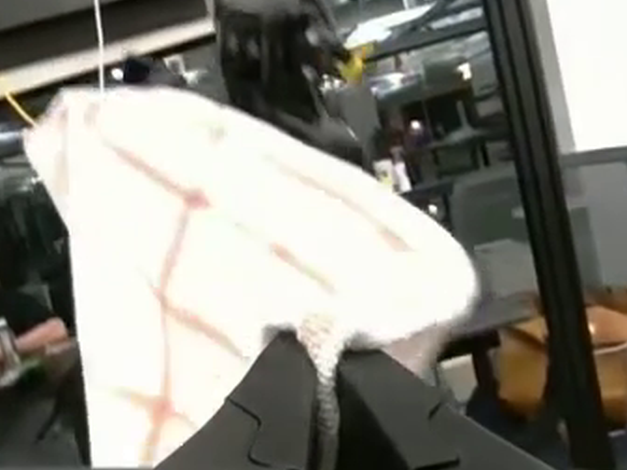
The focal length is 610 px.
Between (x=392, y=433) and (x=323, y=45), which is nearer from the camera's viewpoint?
(x=392, y=433)

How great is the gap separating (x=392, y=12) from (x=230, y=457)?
381.6 centimetres

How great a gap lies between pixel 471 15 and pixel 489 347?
8.857 ft

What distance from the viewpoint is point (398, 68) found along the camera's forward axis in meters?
3.658

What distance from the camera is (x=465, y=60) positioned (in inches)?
144.48

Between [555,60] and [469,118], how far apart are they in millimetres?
696

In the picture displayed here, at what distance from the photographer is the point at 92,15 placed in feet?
10.085

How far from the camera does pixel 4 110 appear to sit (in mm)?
3028

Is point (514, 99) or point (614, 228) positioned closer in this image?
point (514, 99)

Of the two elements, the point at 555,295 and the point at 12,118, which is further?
the point at 12,118

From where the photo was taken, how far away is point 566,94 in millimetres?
3072

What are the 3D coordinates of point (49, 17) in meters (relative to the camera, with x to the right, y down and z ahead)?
(-1.355, -1.116, 2.987)

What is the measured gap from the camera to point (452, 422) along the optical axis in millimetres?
70

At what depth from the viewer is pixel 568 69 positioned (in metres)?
3.066

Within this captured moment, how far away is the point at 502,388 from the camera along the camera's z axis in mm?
1447

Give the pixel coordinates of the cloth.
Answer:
[208, 263]

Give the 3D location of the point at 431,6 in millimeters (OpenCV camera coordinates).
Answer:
(676, -1326, 3630)

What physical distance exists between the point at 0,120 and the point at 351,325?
3.419 meters
